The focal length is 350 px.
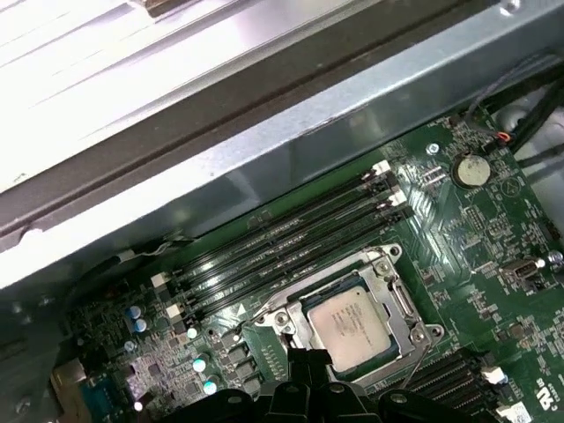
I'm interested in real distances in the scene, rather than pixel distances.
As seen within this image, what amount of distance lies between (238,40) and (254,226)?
0.143m

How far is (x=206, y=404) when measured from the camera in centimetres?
10.2

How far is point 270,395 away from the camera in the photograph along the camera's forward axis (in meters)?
0.107

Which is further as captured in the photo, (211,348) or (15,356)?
(211,348)

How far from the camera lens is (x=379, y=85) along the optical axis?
7.5 centimetres

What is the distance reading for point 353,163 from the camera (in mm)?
220

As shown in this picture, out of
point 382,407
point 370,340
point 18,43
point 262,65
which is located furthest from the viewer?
point 18,43

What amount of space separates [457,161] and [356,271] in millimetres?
95

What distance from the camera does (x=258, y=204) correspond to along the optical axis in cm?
21.1

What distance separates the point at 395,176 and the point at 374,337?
3.79 inches

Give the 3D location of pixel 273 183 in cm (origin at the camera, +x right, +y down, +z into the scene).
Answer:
(-0.4, -1.6, 17.4)

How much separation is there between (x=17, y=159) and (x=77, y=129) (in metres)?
0.050

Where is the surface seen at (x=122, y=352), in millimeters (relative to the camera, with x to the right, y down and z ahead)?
(-102, 87, 220)

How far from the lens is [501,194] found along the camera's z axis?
0.219 m

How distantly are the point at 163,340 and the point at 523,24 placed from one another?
0.228m

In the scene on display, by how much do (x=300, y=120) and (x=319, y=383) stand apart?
8.7 cm

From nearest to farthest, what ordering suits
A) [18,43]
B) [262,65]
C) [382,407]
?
[262,65]
[382,407]
[18,43]

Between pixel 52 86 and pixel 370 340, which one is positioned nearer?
pixel 370 340

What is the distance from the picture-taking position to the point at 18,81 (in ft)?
0.851

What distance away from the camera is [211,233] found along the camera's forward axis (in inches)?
8.68

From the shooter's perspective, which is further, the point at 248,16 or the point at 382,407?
the point at 248,16

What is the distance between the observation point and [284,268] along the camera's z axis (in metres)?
0.217

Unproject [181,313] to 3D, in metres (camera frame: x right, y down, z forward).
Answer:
(-0.059, 0.057, 0.205)
